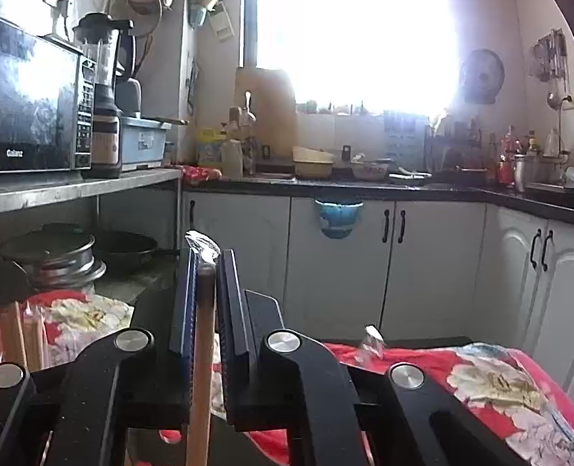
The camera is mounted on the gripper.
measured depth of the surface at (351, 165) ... 1.9 meters
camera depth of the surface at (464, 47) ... 1.9 meters
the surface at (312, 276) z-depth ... 1.6 meters
